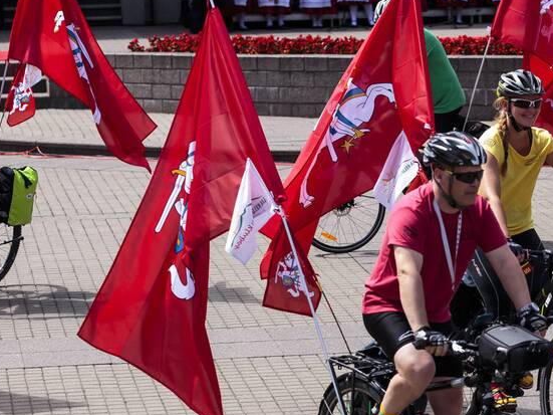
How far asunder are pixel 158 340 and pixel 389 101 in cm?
255

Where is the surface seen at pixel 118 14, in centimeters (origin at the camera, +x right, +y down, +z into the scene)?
(-267, -327, 2882)

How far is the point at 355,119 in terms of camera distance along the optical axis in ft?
30.7

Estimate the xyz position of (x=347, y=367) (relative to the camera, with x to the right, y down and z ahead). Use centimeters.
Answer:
(29, 65, 685)

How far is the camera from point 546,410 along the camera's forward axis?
7867 mm

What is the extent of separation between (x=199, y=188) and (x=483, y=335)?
1.95m

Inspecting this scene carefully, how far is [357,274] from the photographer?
12.1 metres

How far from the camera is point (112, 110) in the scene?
12.4 metres

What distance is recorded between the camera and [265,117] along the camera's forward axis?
796 inches

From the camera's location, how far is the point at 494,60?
751 inches

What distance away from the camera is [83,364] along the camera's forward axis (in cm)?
969

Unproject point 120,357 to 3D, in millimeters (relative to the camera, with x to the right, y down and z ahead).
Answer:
(-690, 664, 7516)

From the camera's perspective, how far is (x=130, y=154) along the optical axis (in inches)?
481

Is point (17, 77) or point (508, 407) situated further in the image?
point (17, 77)

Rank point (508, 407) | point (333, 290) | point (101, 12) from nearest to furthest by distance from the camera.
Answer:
point (508, 407) → point (333, 290) → point (101, 12)

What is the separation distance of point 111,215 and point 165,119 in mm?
5749

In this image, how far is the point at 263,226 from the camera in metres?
7.82

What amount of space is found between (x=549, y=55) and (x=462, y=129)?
92 cm

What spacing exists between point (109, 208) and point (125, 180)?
1653mm

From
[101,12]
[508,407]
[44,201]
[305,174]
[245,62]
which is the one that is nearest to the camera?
[508,407]

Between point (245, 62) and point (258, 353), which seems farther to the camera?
point (245, 62)

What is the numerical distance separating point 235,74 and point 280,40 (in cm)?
1292

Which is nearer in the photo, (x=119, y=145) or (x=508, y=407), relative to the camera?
(x=508, y=407)
